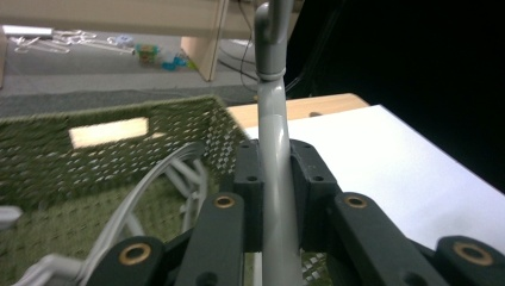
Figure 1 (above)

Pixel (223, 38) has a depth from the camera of 171.1 cm.
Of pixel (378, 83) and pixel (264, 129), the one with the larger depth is pixel (378, 83).
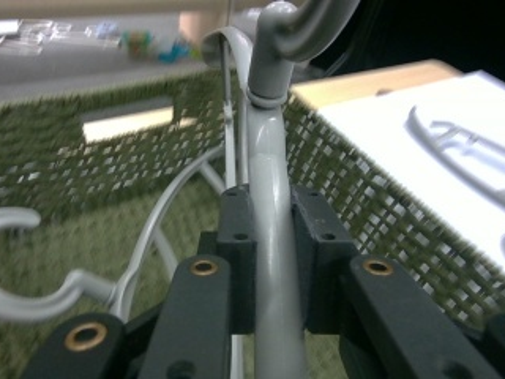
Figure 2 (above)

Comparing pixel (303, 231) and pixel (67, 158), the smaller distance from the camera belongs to pixel (303, 231).
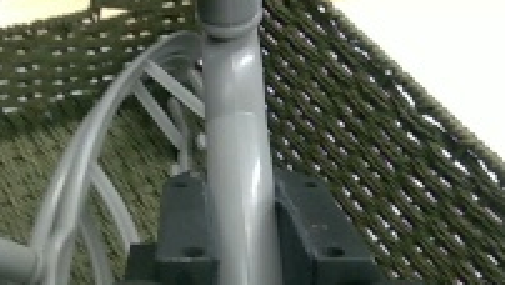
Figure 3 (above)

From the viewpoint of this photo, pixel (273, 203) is 10.5 cm away.
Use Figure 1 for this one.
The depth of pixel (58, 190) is 30.3 cm.
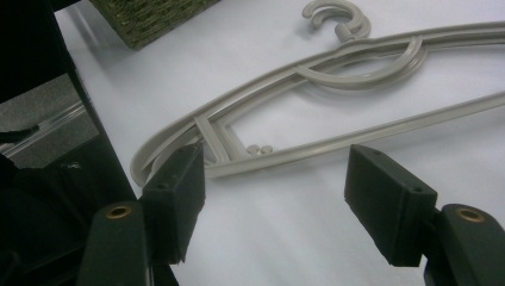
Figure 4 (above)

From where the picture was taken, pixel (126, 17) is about 30.2 cm away.
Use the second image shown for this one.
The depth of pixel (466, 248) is 20.8 cm.
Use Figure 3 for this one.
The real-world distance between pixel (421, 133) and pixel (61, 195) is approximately 16.4 cm.
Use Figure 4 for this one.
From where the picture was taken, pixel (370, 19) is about 29.2 cm away.
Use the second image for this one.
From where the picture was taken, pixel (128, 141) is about 30.6 cm away.
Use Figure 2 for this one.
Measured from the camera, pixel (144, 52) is 182.4 cm away.
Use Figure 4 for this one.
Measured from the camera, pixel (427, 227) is 6.9 cm away.
